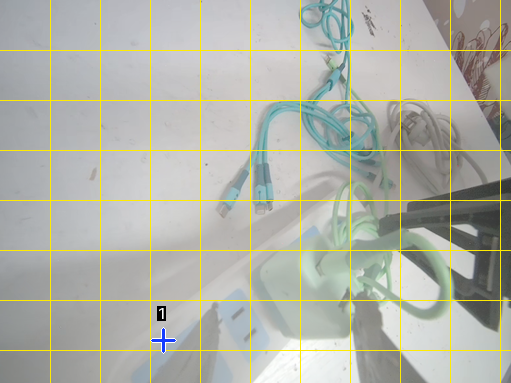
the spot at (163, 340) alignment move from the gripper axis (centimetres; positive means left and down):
[+5.6, +1.8]
